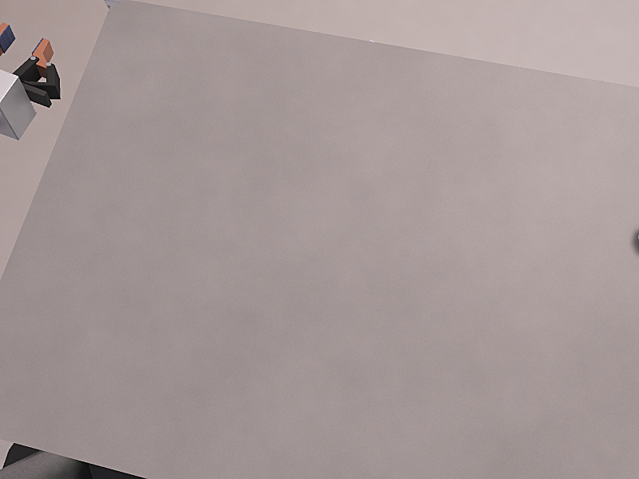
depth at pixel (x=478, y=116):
27.5 centimetres
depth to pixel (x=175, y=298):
25.4 centimetres
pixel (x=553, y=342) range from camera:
24.1 centimetres
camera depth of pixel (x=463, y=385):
23.7 centimetres
